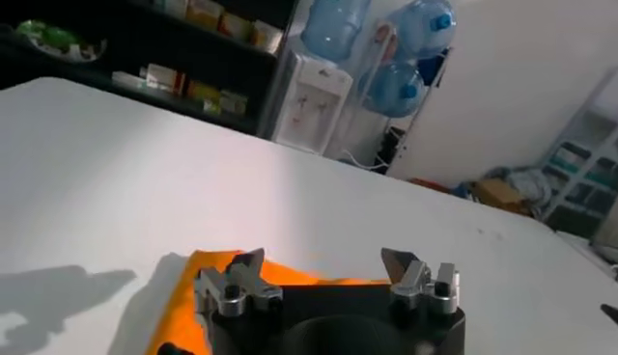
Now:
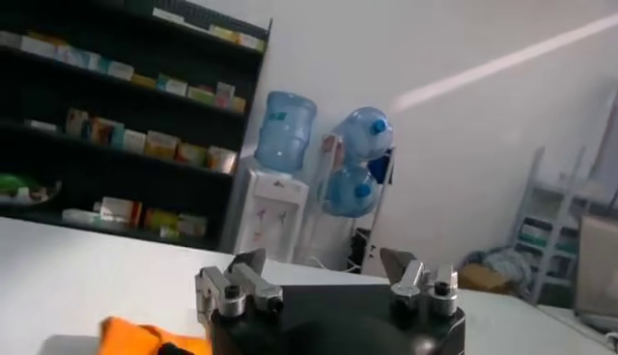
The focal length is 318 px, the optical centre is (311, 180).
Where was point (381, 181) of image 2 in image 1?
[429, 83]
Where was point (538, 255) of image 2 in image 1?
[564, 180]
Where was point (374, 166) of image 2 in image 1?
[424, 66]
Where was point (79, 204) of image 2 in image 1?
[126, 67]
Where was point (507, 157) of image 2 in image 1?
[572, 74]
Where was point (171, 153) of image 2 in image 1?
[214, 23]
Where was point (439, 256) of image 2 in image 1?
[464, 165]
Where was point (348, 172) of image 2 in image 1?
[396, 68]
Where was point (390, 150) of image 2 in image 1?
[447, 51]
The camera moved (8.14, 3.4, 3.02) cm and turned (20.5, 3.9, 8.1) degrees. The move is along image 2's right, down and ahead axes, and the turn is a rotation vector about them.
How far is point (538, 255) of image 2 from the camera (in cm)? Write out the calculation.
Same point in image 1: (564, 180)
Lens distortion: small
Corrected for the turn = (564, 180) rotated by (-20.5, -3.9, -8.1) degrees = (546, 260)
Disparity in x = 546 − 538 = 8 px, too small to triangulate
Estimated depth ≈ 242.1 cm
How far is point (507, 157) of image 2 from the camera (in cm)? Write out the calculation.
Same point in image 1: (572, 74)
Lens distortion: small
Corrected for the turn = (572, 74) rotated by (-20.5, -3.9, -8.1) degrees = (515, 163)
Disparity in x = 515 − 507 = 8 px, too small to triangulate
Estimated depth ≈ 238.4 cm
